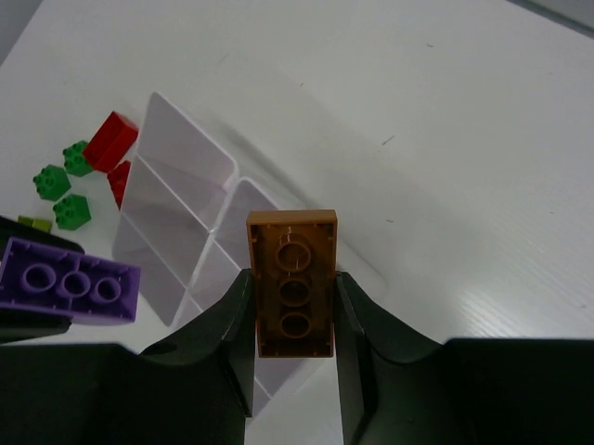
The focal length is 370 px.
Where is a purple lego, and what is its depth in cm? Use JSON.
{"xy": [44, 278], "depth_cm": 17.1}
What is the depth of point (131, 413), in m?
0.042
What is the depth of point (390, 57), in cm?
32.9
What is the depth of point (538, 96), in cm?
28.3
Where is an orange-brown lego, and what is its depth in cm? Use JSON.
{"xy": [291, 243], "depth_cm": 12.7}
